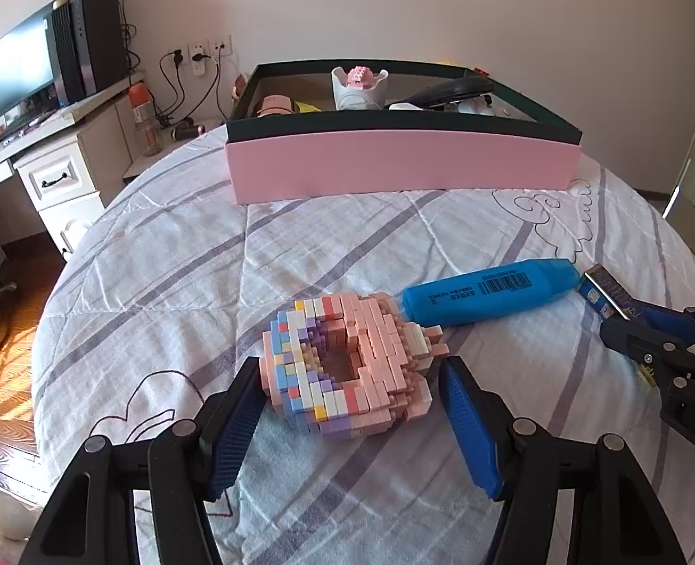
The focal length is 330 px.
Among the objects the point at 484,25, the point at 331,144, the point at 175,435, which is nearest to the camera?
the point at 175,435

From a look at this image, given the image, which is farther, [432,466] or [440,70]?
[440,70]

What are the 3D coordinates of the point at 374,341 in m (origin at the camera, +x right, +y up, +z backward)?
(0.009, -0.019, -0.106)

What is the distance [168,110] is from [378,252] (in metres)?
1.326

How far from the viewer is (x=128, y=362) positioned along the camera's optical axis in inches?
4.78

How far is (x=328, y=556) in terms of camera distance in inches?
3.01

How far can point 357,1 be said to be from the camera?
88.9cm

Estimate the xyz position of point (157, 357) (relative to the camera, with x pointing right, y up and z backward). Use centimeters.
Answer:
(-8.4, -3.3, -12.5)

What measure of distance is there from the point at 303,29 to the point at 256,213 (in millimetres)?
1173

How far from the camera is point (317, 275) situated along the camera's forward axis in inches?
6.43

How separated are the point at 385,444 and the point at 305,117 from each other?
177mm

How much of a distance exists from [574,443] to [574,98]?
194.9 centimetres

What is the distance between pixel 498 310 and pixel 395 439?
0.074 m

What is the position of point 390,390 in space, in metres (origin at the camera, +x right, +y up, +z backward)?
(0.013, -0.033, -0.095)

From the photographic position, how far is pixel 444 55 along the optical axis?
3.557 feet

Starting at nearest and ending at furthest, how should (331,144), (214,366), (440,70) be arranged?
(214,366), (331,144), (440,70)

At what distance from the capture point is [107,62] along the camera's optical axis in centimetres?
67.9

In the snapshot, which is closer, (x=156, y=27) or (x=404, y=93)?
(x=404, y=93)

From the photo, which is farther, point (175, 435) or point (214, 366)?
point (214, 366)

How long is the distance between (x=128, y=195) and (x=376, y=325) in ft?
0.796

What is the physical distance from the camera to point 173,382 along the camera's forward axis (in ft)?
0.386

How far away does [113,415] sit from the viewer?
0.103 metres

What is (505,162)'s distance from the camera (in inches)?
8.55
